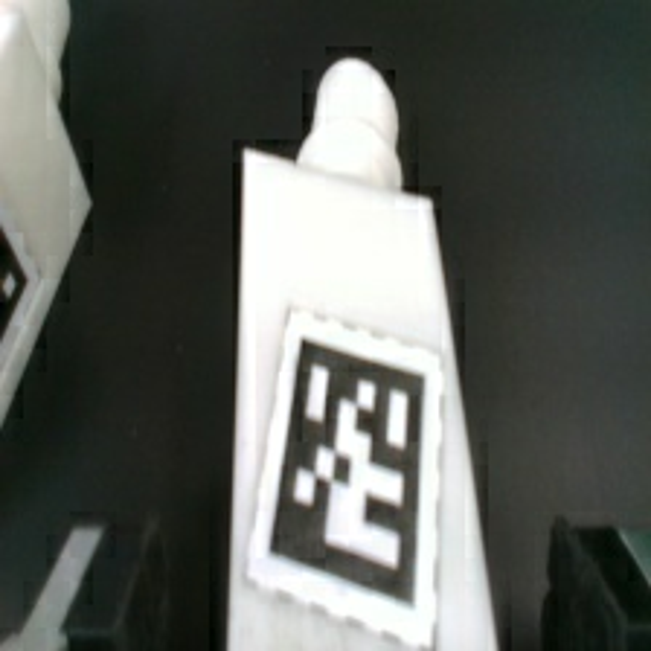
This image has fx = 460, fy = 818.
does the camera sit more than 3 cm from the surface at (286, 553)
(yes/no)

Yes.

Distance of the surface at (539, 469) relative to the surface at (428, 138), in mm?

61 mm.

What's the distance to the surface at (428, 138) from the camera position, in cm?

13.6 cm.

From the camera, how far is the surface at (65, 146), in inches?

4.5 in.

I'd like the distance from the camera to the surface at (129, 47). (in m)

0.148 m.

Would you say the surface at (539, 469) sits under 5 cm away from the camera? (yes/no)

No.

